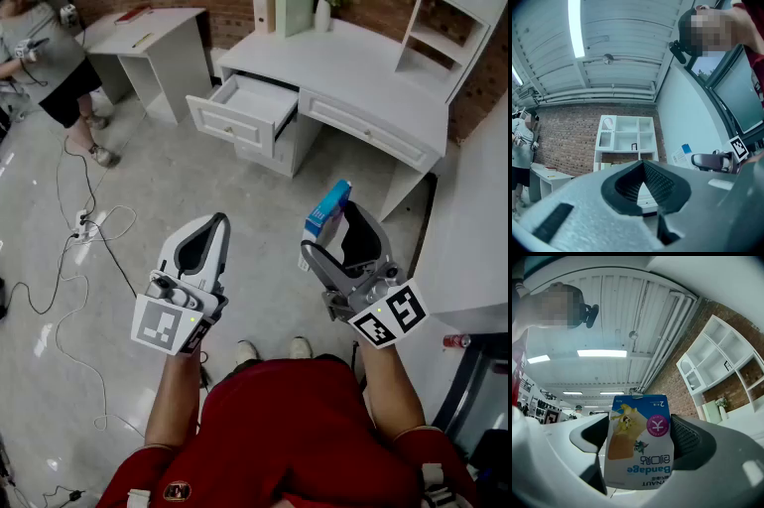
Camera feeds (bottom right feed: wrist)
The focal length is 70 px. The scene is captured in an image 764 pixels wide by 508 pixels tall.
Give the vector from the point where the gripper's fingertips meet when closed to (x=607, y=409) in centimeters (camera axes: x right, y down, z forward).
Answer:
(-216.1, 191.2, 486.9)

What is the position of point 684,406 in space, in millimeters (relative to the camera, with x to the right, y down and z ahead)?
(1046, 563, 1456)

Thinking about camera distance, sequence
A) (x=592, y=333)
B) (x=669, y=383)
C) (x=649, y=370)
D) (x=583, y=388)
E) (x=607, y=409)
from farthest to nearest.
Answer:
(x=607, y=409) → (x=583, y=388) → (x=649, y=370) → (x=669, y=383) → (x=592, y=333)

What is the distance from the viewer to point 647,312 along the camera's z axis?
3.958ft

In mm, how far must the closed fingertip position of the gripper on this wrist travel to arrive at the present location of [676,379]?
1889

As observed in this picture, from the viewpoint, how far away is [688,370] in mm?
1047

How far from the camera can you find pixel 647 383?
10.348 feet

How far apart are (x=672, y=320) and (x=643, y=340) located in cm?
92.4

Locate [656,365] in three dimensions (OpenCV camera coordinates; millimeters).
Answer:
(564, -505, 2201)

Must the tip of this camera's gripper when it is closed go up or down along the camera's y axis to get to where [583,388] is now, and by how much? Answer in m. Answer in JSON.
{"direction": "down", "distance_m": 0.294}

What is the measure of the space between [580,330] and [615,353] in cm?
103.0

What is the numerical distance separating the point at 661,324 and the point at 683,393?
1.72m

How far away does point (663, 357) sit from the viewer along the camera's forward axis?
196.0cm

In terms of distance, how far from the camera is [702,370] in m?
0.89

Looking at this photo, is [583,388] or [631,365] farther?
[583,388]

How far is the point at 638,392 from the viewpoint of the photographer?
4.10 m

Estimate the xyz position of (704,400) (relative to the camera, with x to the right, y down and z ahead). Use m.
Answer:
(1.131, 0.315, 0.994)

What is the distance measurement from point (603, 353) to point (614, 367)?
1032 mm

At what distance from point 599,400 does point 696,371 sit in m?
5.12

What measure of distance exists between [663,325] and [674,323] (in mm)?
371

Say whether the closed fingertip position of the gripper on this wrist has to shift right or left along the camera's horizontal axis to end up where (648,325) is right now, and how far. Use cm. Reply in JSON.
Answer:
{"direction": "right", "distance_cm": 25.9}

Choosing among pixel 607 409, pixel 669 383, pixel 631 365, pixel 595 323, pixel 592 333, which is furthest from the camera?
pixel 607 409

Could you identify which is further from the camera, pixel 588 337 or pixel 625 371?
pixel 625 371

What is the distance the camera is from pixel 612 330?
1.45 metres

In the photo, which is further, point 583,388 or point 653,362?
point 583,388

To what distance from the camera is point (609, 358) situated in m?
2.20

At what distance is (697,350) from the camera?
3.184 ft
